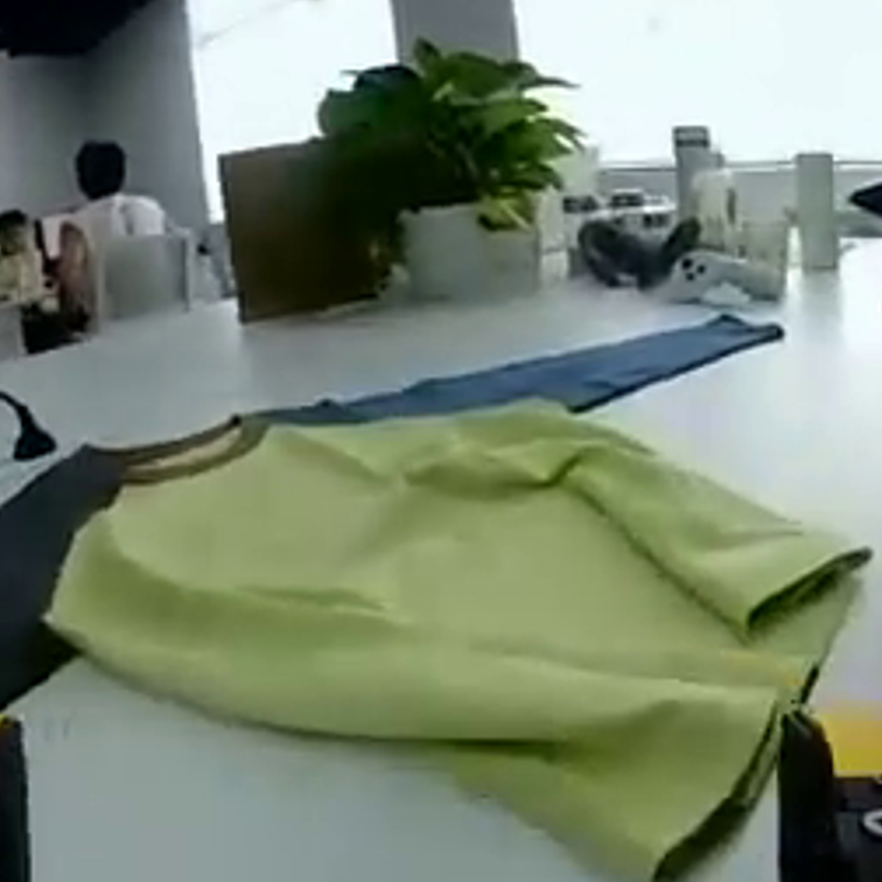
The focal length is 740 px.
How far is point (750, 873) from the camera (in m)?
0.13
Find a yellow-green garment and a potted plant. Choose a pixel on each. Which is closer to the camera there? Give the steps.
Yellow-green garment: at (512, 596), depth ≈ 27.1 cm
Potted plant: at (442, 145), depth ≈ 95.1 cm
Comparison: 27.1 < 95.1
Answer: yellow-green garment
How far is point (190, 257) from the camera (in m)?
2.88
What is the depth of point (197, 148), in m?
4.28
